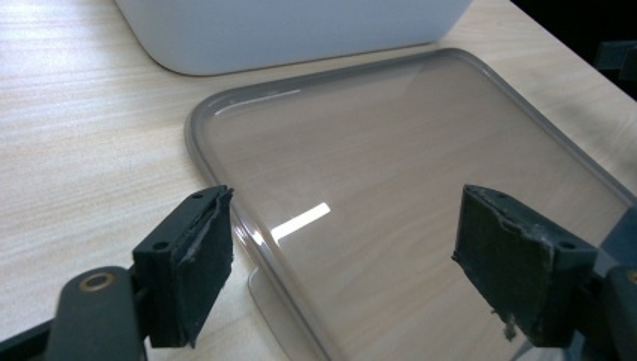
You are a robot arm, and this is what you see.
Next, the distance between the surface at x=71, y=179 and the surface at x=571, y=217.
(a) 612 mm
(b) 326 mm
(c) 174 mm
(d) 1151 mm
b
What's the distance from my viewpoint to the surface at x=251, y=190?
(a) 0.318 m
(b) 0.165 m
b
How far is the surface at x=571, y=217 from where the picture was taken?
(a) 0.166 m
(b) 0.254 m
b
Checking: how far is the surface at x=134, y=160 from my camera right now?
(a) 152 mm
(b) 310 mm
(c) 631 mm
a
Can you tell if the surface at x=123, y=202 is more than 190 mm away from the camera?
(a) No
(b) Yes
a
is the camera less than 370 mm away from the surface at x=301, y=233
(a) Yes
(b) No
a
